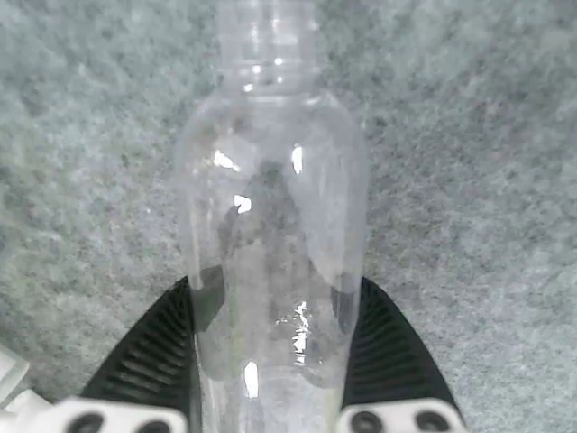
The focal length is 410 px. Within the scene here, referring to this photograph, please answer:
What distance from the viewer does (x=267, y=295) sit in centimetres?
11.5

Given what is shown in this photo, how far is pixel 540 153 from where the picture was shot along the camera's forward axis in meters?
0.109

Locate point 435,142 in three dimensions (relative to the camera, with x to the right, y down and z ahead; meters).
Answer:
(0.037, -0.020, 0.108)

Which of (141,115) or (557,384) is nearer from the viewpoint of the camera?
(141,115)

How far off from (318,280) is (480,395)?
0.081 m

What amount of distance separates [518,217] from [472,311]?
0.034m

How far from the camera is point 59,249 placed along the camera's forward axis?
0.124 meters

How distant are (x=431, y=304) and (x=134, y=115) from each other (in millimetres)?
103

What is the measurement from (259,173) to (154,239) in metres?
0.043

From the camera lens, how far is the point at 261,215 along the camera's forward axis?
104mm

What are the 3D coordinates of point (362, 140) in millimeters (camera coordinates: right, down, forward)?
(18, -20, 108)

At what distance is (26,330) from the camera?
136 millimetres

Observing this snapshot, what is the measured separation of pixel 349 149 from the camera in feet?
0.339

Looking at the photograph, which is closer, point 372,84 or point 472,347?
point 372,84

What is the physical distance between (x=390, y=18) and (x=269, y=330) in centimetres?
8.9

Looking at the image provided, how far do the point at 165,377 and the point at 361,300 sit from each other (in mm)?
53

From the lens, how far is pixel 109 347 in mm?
139

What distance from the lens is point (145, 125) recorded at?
0.108 m

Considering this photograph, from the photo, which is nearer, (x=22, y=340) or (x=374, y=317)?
(x=374, y=317)

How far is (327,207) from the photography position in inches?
4.12

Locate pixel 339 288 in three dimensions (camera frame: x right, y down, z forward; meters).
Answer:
(0.012, 0.020, 0.115)
